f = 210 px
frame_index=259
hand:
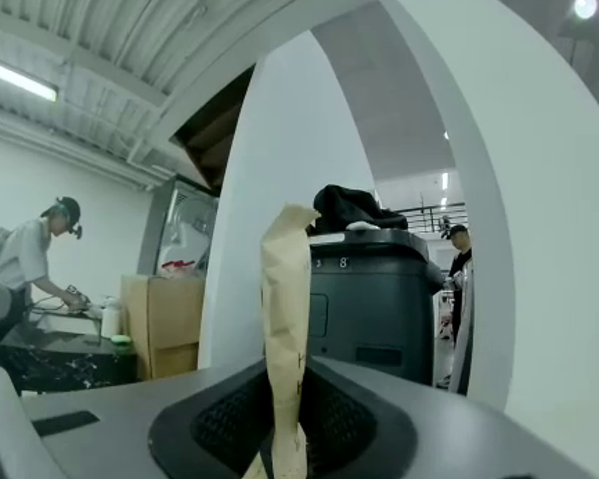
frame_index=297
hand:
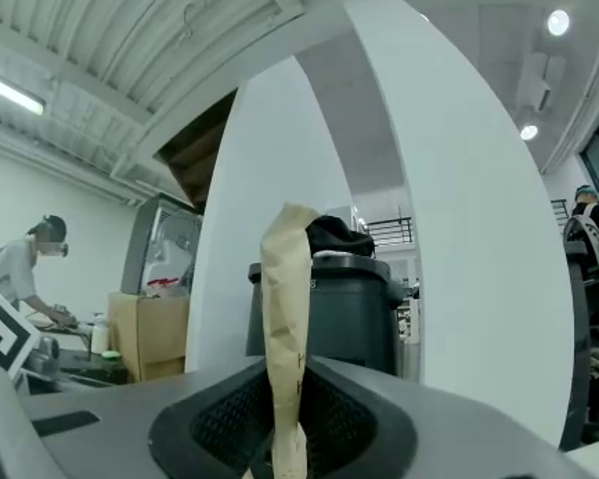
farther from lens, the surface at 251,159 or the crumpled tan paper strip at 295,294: The surface at 251,159.
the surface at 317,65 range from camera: 129.3 inches.
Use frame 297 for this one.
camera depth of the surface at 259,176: 48.7 inches.
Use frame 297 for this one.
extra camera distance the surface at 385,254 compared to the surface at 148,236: 171.0 inches.
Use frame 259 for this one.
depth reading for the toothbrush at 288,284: 3.3 inches.
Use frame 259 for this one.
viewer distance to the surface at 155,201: 62.9 inches.
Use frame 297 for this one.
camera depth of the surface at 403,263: 213.5 inches.
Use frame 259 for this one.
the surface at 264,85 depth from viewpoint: 42.5 inches.
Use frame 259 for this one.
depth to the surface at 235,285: 31.4 inches.
